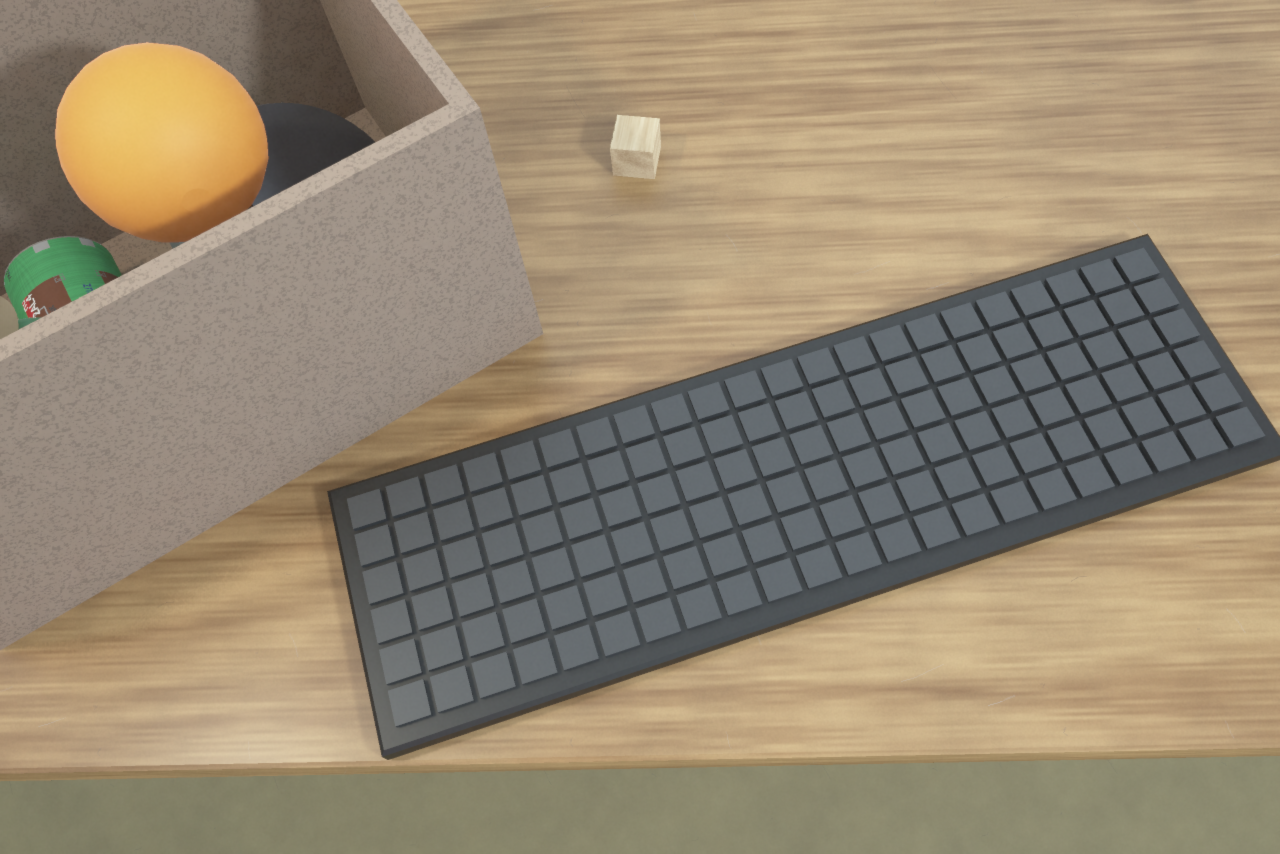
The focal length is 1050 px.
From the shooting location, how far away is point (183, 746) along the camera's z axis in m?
0.472

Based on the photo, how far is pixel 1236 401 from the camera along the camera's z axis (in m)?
0.494

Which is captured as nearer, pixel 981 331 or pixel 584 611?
pixel 584 611

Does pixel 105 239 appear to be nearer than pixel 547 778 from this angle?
Yes

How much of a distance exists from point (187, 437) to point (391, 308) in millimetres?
103

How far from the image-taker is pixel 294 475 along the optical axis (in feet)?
1.713

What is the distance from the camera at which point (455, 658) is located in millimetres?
464

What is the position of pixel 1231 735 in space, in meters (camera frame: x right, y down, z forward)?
(0.252, 0.131, 0.448)

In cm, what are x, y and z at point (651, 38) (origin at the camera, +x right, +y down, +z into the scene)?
(0.7, -23.4, 63.5)

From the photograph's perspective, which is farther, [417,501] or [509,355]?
[509,355]

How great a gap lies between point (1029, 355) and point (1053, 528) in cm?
8.9

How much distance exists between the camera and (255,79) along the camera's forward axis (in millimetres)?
563

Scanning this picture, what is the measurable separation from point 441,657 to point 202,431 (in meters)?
0.143

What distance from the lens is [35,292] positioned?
51.5 cm

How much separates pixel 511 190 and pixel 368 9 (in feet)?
0.533

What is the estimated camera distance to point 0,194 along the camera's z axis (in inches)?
20.91

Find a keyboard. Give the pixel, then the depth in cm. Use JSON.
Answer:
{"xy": [783, 489], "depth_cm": 48.9}

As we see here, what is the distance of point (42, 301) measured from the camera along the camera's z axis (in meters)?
0.512
